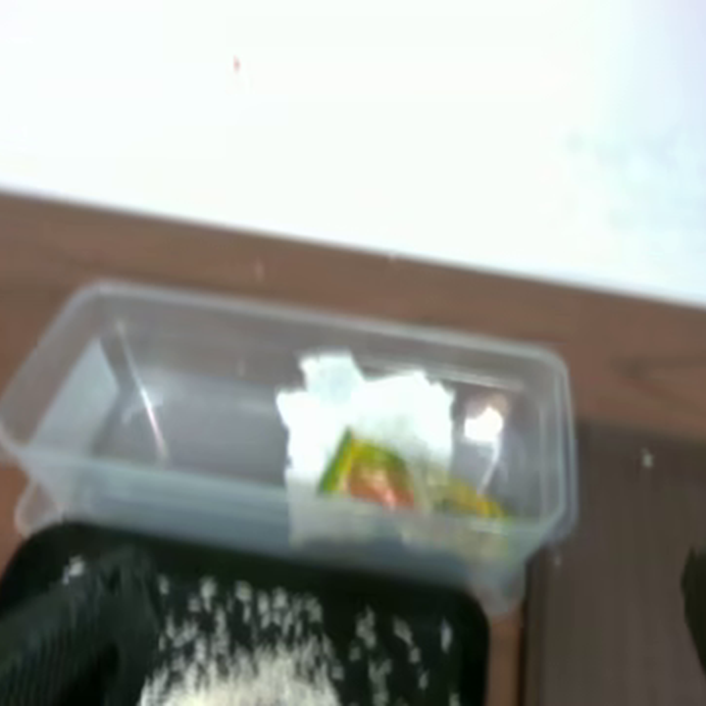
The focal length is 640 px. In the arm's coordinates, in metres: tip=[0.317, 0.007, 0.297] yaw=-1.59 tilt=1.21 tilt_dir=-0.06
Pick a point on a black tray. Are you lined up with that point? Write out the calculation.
Black tray: at (446, 675)
Going straight down, the gripper lands: below the picture
Gap right in the picture ≈ 0.057 m
Gap up in the picture ≈ 0.075 m
Picture right, in the arm's axes = (cos(yaw), sin(yaw)) = (cos(-1.59), sin(-1.59)) = (-0.019, -1.000)
Picture up, in the arm's axes = (-sin(yaw), cos(yaw)) = (1.000, -0.019)
Move = gap right × picture right + gap up × picture up = 0.057 × (-0.019, -1.000) + 0.075 × (1.000, -0.019) = (0.074, -0.058) m
New position = tip + move = (0.317, 0.007) + (0.074, -0.058) = (0.391, -0.051) m
Distance to move = √(0.074² + (-0.058)²) = 0.094 m
Lined up (within 0.02 m)? 0.094 ≥ 0.02, so no
